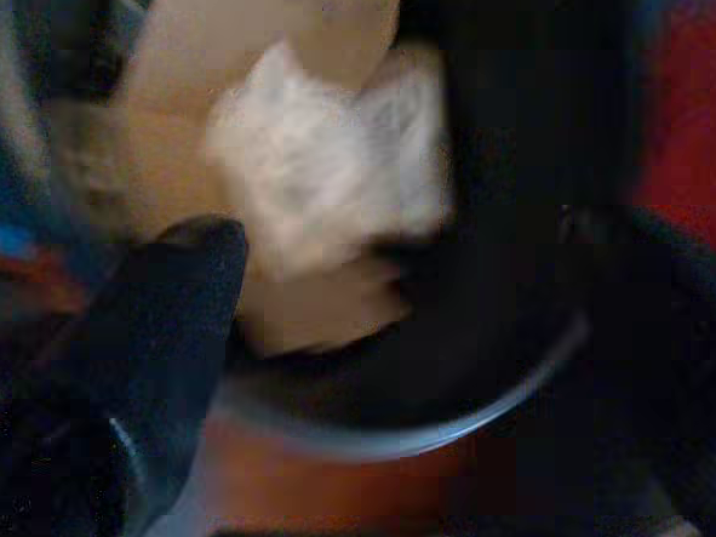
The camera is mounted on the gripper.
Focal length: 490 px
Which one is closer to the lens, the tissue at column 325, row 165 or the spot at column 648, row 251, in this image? the spot at column 648, row 251
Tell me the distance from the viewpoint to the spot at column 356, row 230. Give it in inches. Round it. around 14in
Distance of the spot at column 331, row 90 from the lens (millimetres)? around 343mm
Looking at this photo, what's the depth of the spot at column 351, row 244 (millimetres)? around 355mm
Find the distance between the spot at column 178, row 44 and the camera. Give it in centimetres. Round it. around 27cm
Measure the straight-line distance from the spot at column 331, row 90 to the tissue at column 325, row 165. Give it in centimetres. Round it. around 5cm
